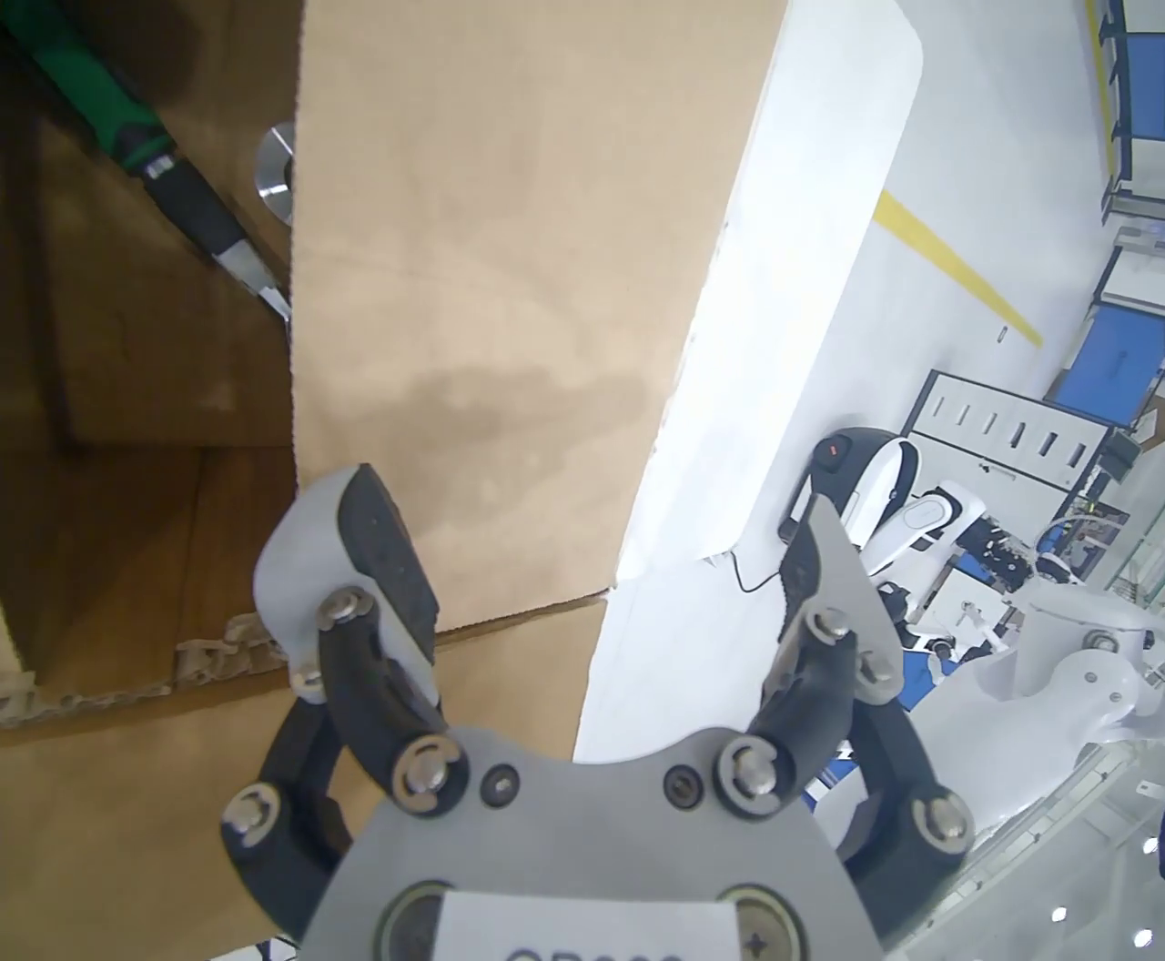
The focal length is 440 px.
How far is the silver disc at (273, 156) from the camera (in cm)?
15.5
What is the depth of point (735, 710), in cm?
330.7
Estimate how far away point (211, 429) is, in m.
0.213
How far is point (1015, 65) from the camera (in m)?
1.608
